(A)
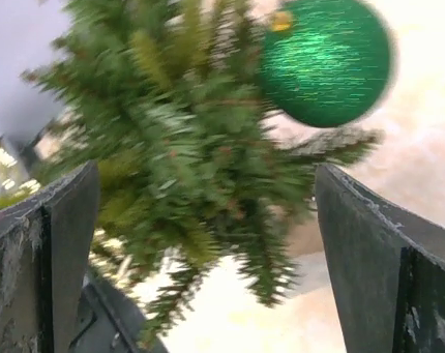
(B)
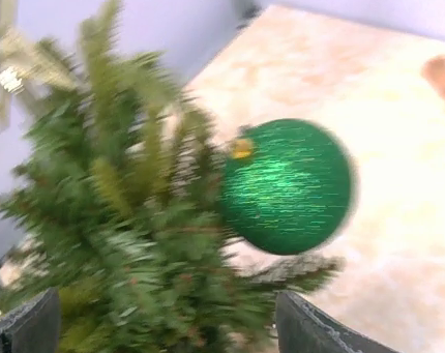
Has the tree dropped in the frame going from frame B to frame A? no
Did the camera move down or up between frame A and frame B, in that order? up
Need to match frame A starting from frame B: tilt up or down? down
